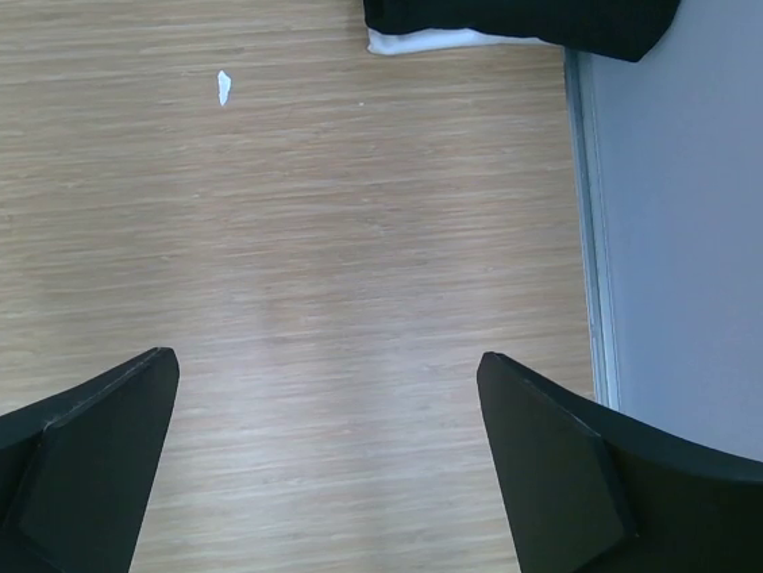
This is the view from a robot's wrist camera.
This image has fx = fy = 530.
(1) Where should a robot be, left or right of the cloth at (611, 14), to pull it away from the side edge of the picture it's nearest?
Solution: left
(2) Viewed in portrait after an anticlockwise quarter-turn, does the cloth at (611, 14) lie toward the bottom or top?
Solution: top
